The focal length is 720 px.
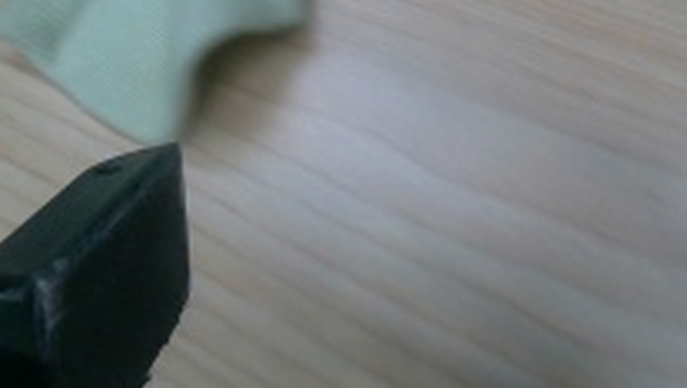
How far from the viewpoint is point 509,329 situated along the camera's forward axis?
139mm

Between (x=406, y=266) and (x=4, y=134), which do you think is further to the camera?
(x=4, y=134)

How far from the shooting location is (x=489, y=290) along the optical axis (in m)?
0.143

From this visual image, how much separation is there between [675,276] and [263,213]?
85mm

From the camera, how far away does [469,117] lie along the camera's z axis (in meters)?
0.158

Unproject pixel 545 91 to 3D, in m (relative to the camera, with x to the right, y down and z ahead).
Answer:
(0.045, -0.023, 0.158)

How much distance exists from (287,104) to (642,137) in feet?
0.259

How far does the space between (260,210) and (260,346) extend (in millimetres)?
29

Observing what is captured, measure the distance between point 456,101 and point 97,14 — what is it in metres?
0.093

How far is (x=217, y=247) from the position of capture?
154 mm

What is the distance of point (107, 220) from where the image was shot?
0.255ft

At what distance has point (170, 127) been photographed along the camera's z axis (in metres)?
0.166

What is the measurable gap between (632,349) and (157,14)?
132mm

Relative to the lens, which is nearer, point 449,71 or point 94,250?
point 94,250

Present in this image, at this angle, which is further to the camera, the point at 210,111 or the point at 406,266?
the point at 210,111

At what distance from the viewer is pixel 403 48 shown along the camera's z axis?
0.550 feet

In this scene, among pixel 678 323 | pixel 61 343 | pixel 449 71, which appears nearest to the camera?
pixel 61 343

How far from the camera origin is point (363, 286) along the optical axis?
0.481ft

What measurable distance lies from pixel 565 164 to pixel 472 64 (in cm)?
3.2

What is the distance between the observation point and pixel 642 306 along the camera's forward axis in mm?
137

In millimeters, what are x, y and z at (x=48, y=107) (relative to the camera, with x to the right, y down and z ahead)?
(-70, -21, 175)

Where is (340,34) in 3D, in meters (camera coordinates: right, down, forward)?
(-0.001, -0.038, 0.171)

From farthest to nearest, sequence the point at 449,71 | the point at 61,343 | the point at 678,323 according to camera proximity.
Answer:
the point at 449,71 → the point at 678,323 → the point at 61,343
